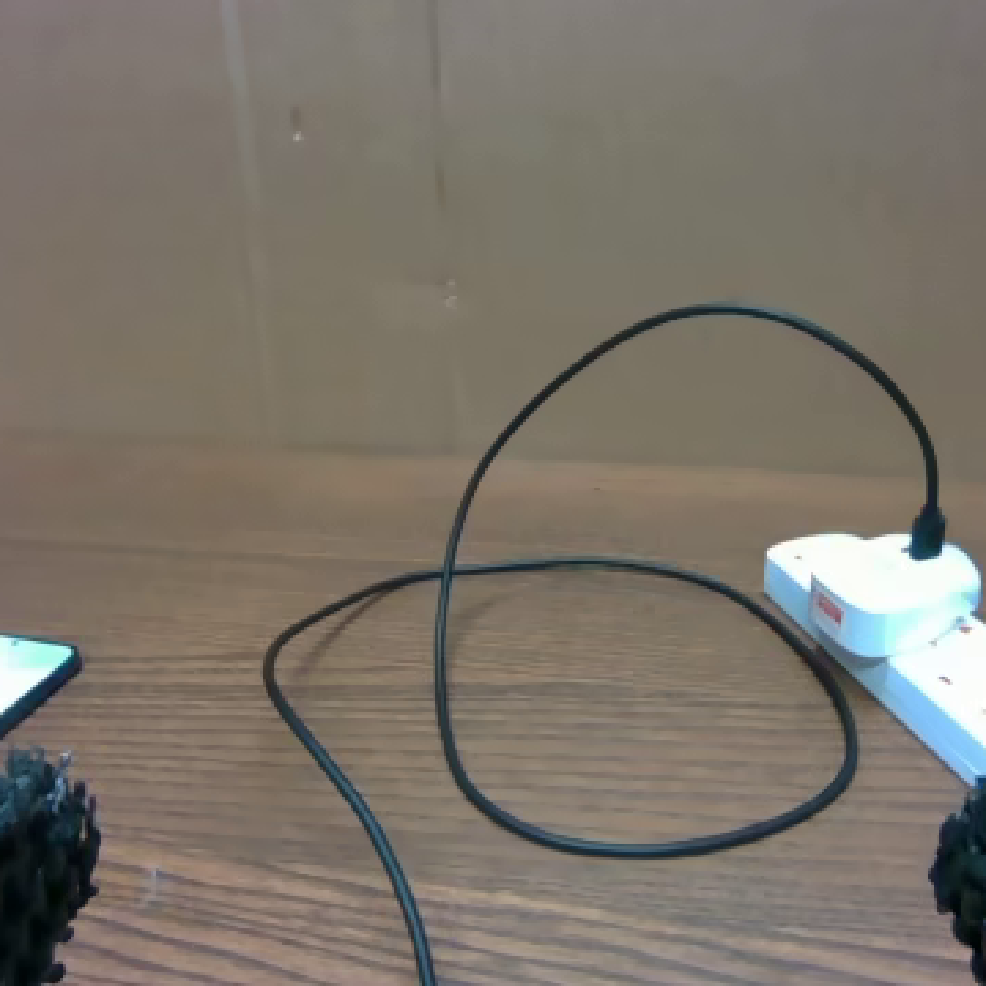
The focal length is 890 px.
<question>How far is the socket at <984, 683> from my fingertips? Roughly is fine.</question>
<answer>0.33 m</answer>
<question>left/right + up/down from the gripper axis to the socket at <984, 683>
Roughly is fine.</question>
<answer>right: 0.18 m / down: 0.15 m</answer>
